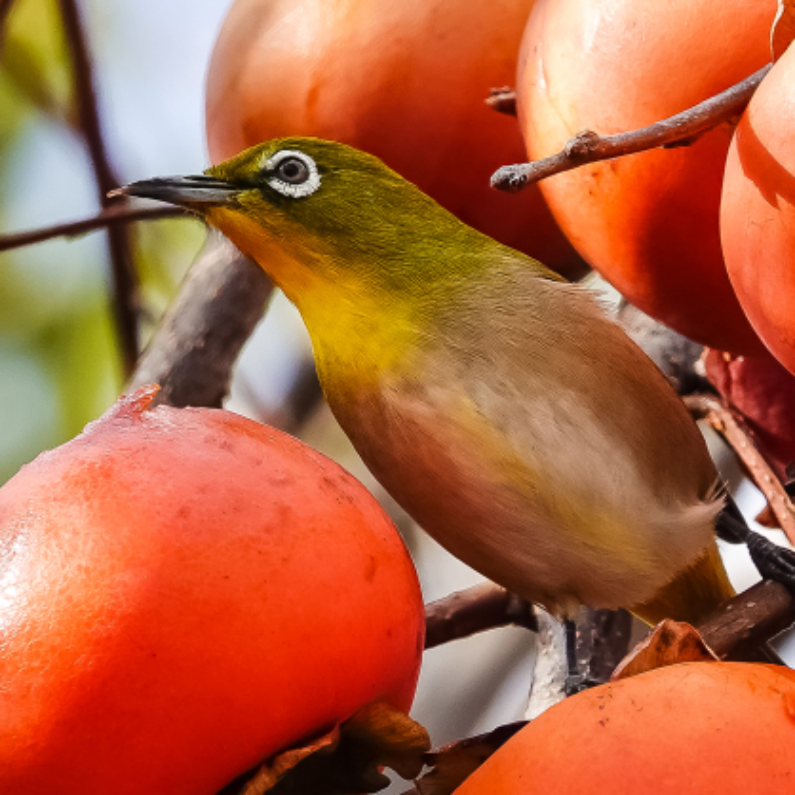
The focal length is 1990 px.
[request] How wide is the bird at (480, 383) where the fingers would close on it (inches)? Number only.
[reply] 1.3
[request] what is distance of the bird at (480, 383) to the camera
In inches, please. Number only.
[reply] 9.3
